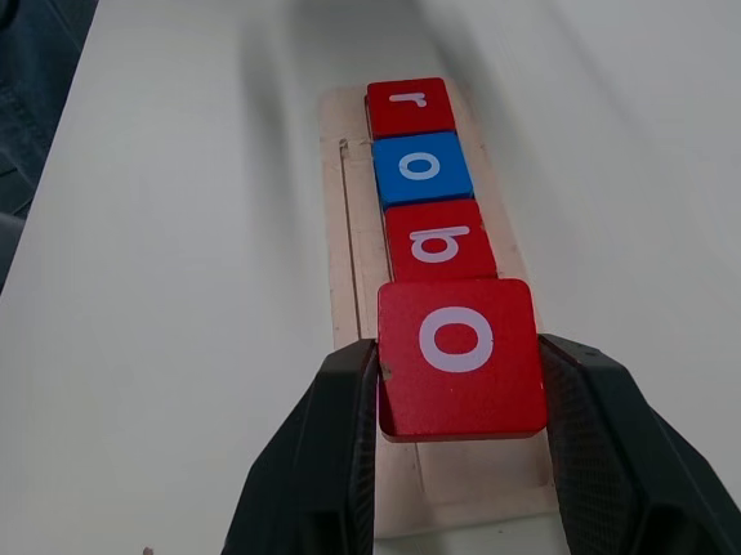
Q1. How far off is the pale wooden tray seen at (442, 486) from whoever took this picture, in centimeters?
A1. 13.0

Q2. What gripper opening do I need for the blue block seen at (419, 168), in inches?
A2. 1.2

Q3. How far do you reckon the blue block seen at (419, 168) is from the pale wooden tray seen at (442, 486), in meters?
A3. 0.105

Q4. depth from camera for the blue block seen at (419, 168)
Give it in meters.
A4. 0.177

